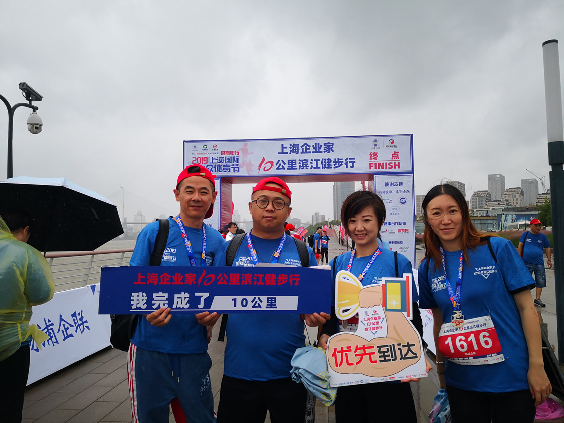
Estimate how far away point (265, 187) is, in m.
1.855
